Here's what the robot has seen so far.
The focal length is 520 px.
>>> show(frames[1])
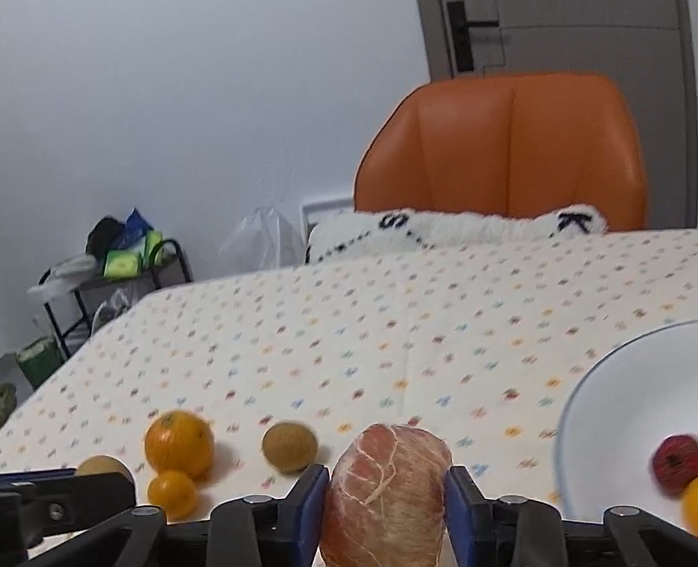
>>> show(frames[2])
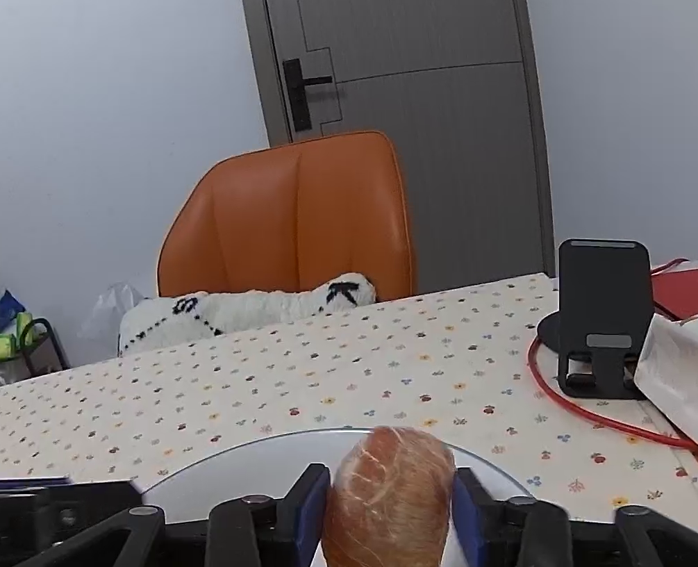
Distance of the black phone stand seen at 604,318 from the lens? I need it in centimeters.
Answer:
Roughly 30.7 centimetres.
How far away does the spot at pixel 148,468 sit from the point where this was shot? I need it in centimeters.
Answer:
Roughly 30.9 centimetres.
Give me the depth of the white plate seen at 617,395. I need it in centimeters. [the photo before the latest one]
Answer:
Roughly 20.2 centimetres.
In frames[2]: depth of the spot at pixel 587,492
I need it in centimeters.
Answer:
Roughly 21.4 centimetres.
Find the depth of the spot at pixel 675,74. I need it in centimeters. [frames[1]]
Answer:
Roughly 135.9 centimetres.
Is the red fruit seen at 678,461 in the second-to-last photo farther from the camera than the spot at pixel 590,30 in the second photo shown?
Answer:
No.
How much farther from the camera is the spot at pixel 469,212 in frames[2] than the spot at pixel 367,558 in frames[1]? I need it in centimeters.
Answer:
159.0 centimetres.
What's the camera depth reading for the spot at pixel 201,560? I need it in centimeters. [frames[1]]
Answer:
Roughly 8.0 centimetres.
